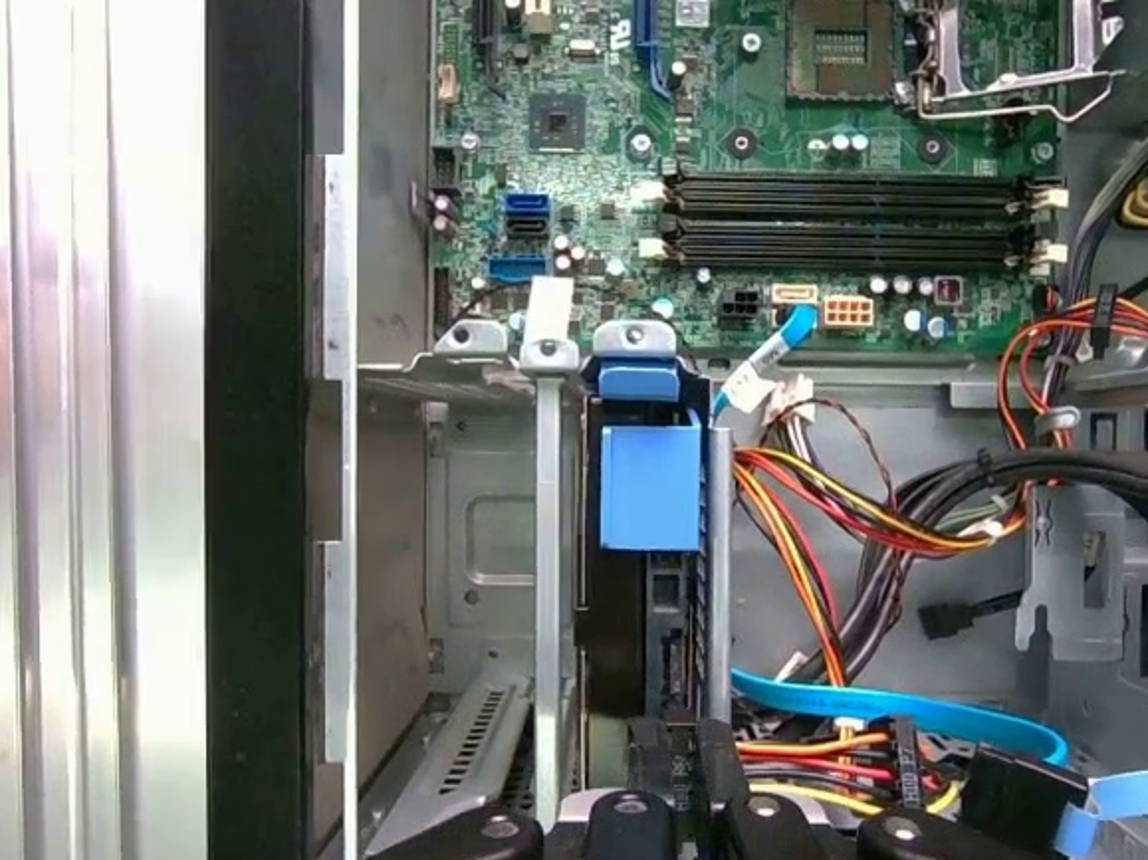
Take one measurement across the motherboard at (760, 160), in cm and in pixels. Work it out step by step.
Actual size ≈ 24.4 cm
Opposite edges: (433, 160), (1053, 160)
Size in the image = 1053 - 433 = 620 px
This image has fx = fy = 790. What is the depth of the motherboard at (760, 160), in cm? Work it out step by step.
Depth = focal length * actual size / size in the image = 790 * 24.4 / 620 = 31.1 cm
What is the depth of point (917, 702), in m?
0.203
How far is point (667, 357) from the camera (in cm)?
16.6
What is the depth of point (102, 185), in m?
0.323
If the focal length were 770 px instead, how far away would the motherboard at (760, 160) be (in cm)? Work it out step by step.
Depth = focal length * actual size / size in the image = 770 * 24.4 / 620 = 30.3 cm
